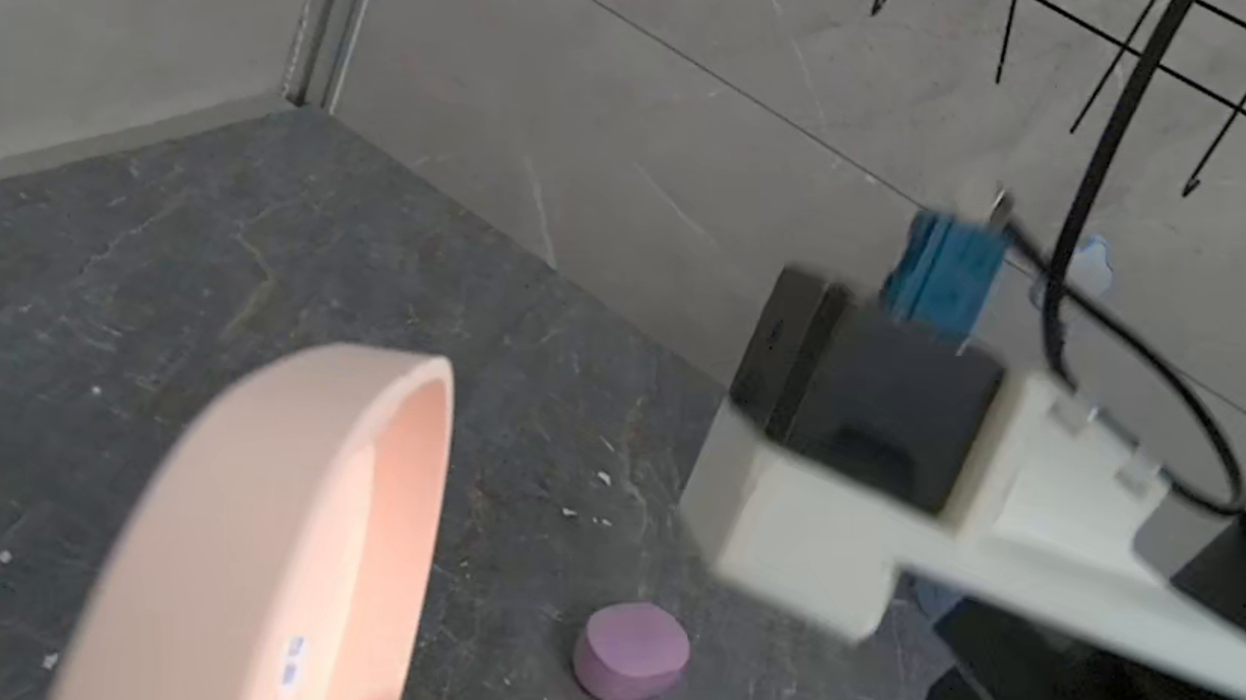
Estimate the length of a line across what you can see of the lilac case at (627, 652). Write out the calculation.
Real size ≈ 5.2 cm
Edge pixels: (590, 615), (668, 693)
Size in pixels = √((668 - 590)² + (693 - 615)²) = 110 px
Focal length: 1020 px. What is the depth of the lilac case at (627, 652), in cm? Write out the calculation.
Distance = focal length · real size / size in pixels = 1020 · 5.2 / 110 = 48.2 cm
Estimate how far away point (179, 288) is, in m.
0.600
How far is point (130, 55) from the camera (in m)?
0.705
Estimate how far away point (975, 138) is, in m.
0.729
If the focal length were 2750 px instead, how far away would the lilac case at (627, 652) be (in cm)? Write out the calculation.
Distance = focal length · real size / size in pixels = 2750 · 5.2 / 110 = 130.0 cm
